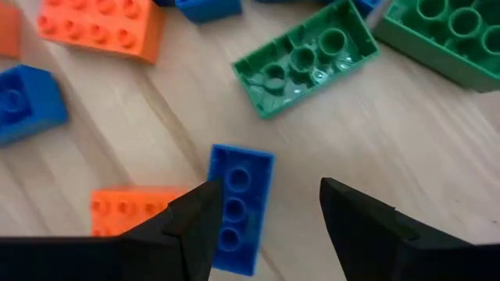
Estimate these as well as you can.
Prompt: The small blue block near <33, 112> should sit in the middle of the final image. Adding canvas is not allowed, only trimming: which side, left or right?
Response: right

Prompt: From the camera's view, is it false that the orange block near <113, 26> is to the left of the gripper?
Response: no

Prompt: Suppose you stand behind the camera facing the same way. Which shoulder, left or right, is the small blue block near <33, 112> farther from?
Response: right

